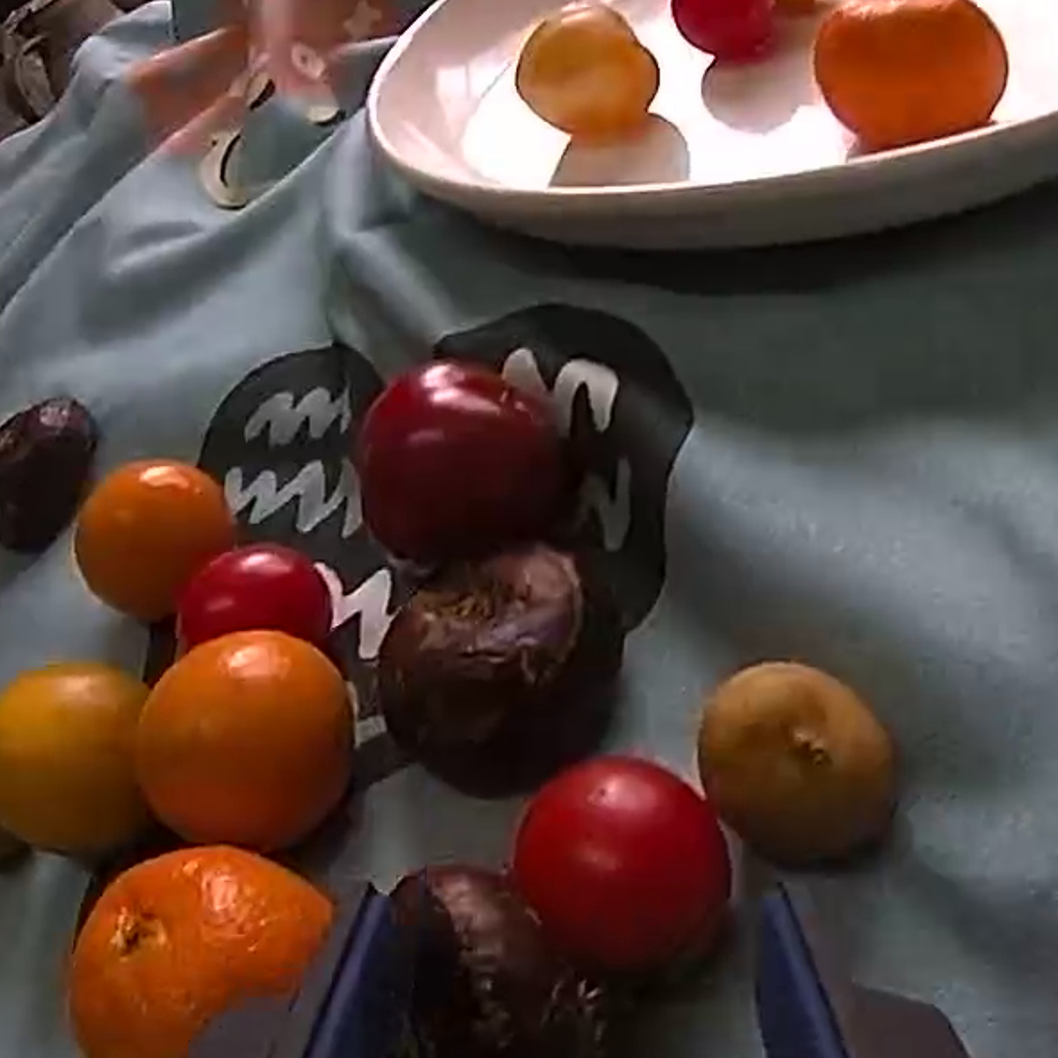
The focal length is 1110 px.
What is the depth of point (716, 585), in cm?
18.0
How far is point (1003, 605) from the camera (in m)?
0.152
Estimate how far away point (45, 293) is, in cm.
34.1
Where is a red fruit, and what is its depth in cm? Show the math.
Position in the image: (623, 863)
Endpoints: (566, 772), (684, 971)
Size in the image = sqrt((684 - 566)**2 + (971 - 772)**2) = 231 px
Physical size ~ 3.1 cm
Distance from the camera = focal length * physical size / size in the image = 1110 * 3.1 / 231 = 14.9 cm
